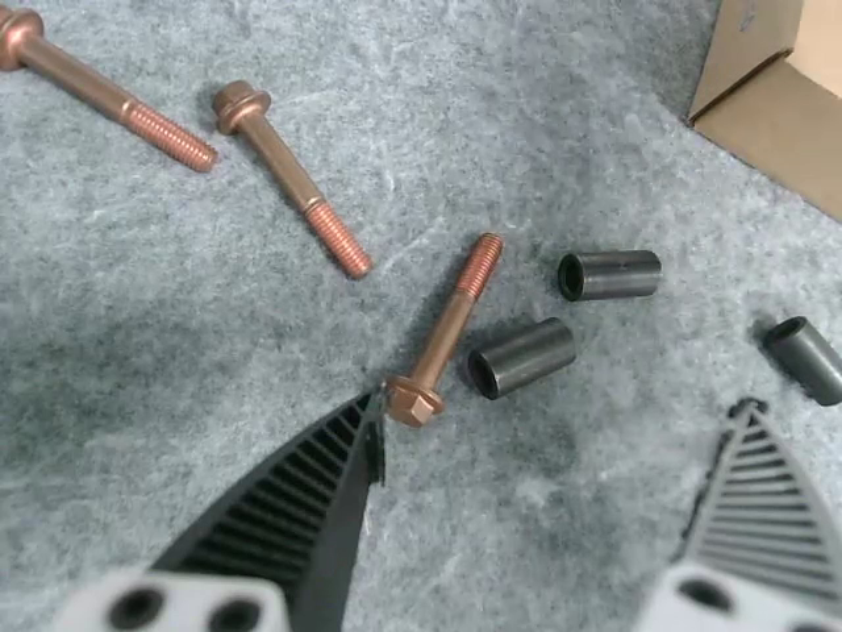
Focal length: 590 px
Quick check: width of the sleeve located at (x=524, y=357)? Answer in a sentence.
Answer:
A grasp on the sleeve located at (x=524, y=357) requires a jaw opening of about 0.017 m.
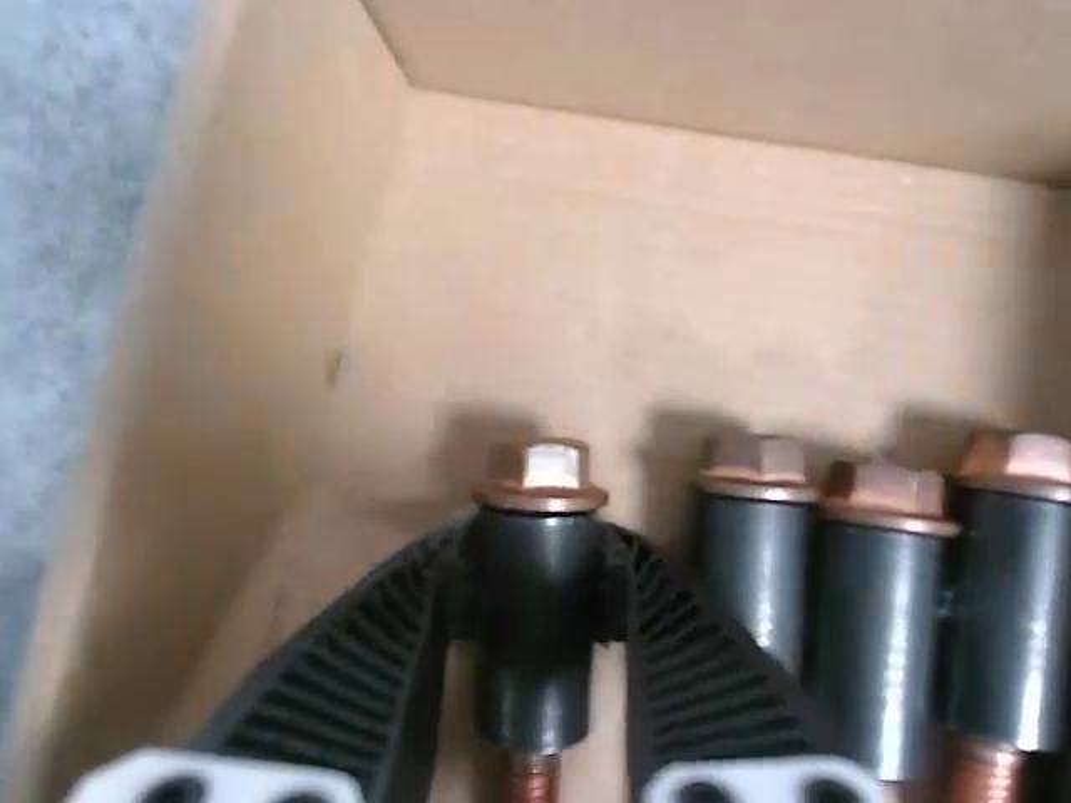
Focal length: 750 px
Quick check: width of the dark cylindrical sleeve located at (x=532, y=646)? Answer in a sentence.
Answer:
A grasp on the dark cylindrical sleeve located at (x=532, y=646) requires a jaw opening of about 0.017 m.
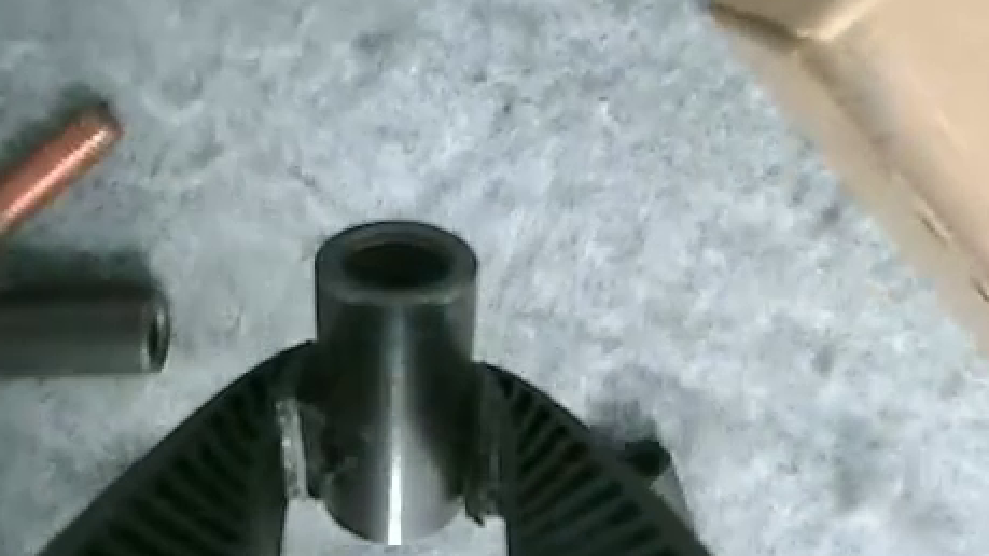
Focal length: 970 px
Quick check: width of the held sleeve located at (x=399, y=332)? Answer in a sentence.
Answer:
A grasp on the held sleeve located at (x=399, y=332) requires a jaw opening of about 0.023 m.
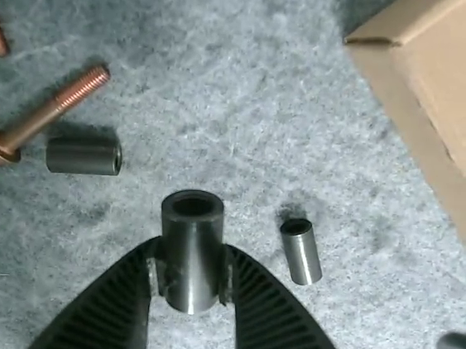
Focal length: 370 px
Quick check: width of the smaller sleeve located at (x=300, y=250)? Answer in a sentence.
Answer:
A grasp on the smaller sleeve located at (x=300, y=250) requires a jaw opening of about 0.017 m.
